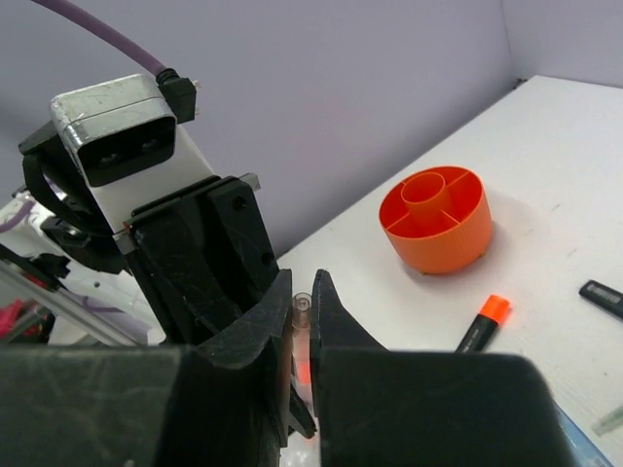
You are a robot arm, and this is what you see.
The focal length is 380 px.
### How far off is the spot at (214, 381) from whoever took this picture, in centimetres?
~4.2 cm

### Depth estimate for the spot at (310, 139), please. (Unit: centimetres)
~74.1 cm

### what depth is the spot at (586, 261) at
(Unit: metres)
~0.467 m

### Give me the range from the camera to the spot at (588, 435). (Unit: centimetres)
~35.1 cm

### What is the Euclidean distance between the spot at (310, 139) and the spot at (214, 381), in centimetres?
~72.4 cm

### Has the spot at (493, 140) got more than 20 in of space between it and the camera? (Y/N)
Y

